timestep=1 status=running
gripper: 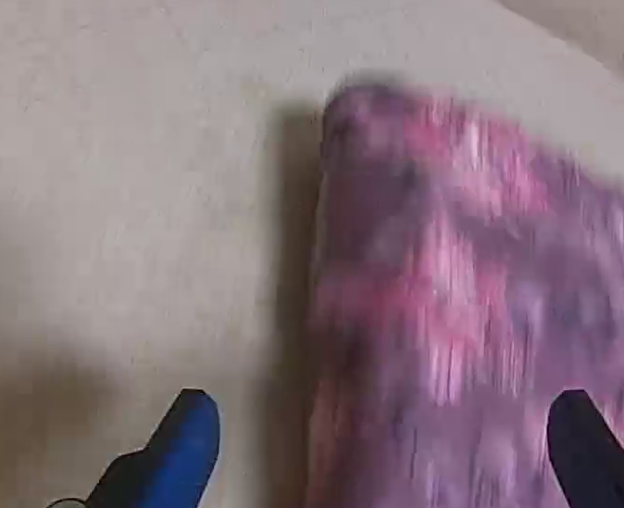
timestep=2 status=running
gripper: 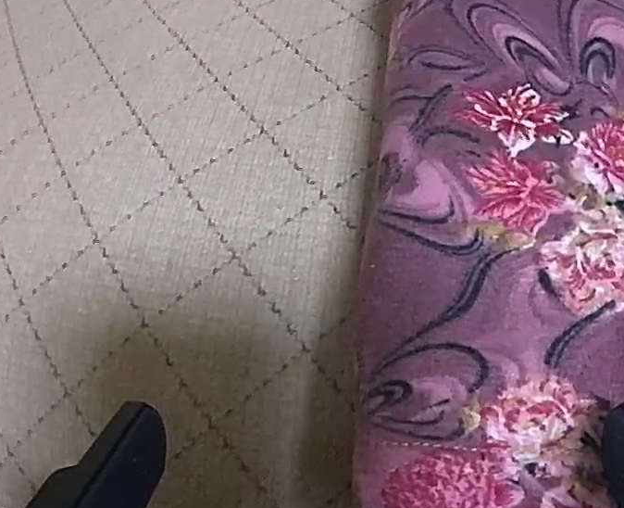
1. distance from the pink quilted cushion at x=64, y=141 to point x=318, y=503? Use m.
0.159 m
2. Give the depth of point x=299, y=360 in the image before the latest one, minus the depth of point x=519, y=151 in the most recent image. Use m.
0.079 m
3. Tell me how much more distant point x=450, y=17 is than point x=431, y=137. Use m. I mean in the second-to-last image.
0.184 m
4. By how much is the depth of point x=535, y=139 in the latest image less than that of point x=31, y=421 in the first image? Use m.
0.028 m
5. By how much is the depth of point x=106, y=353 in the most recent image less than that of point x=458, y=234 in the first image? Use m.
0.037 m
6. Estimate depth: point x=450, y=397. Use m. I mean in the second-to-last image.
0.157 m
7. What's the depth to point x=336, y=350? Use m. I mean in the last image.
0.149 m
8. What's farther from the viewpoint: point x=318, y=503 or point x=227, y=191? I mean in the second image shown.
point x=227, y=191
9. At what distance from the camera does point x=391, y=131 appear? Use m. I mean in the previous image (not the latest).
0.210 m
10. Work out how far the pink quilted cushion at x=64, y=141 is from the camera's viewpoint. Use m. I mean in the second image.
0.202 m
